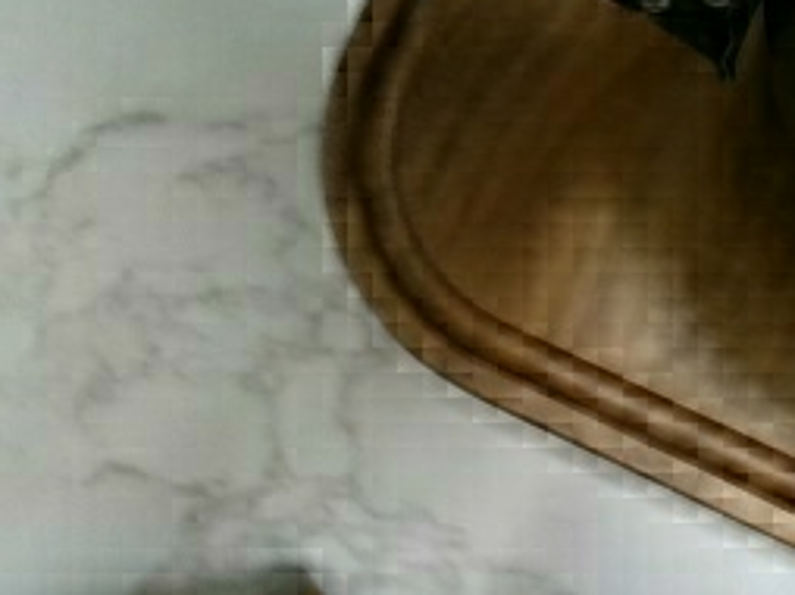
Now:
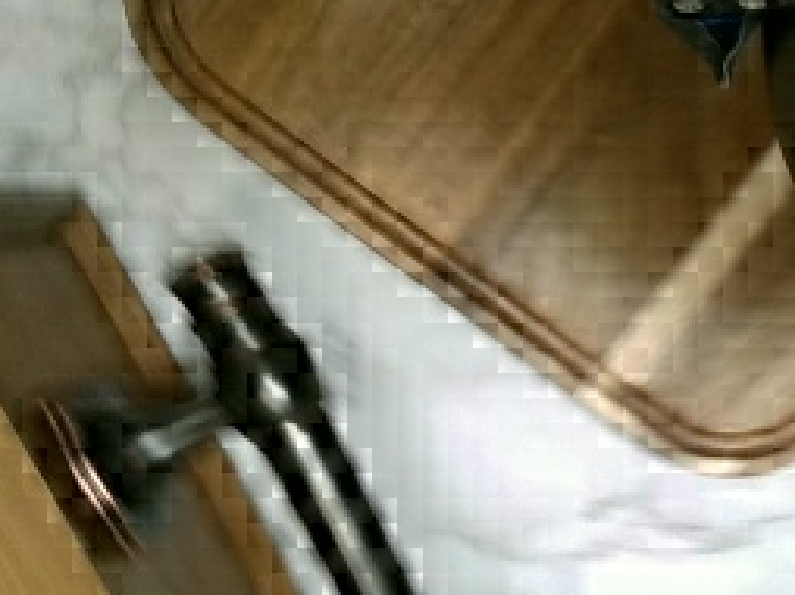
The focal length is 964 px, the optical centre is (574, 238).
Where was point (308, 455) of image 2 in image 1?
out of view
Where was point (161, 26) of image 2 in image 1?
[392, 260]
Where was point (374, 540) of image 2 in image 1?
out of view
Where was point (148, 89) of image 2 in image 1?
[379, 368]
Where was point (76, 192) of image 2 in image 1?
[294, 568]
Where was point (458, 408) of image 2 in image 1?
out of view
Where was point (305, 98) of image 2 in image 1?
[641, 321]
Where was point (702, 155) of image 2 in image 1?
out of view
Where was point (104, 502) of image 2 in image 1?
out of view
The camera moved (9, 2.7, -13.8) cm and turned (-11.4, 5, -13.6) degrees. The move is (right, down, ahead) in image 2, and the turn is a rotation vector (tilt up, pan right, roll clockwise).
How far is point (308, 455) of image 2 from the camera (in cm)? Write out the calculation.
Same point in image 1: out of view, so can't triangulate
Depth: about 27.8 cm
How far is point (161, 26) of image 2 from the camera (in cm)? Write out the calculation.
Same point in image 1: (392, 260)
Lens distortion: small
Corrected for the turn = (392, 260) rotated by (11.4, -5, 13.6) degrees = (322, 11)
Parallax in x = 322 - 161 = 161 px
Pixels from centre = 322 - 574 = -252 px
Depth = (focal length * move right - pixels from centre * move ahead) / parallax = (964 * 9 - (-252) * (-13.8)) / 161 = (8676 - 3477.6) / 161 = 5198.4 / 161 = 32.3 cm
